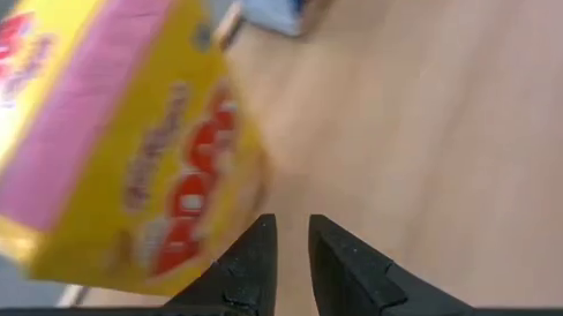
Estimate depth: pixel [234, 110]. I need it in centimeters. 12 centimeters
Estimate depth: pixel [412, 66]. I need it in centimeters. 20 centimeters
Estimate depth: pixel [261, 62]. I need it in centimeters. 22 centimeters
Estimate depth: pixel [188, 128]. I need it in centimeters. 10 centimeters
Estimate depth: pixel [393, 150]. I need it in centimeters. 18 centimeters
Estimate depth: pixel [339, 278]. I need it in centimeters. 8 centimeters
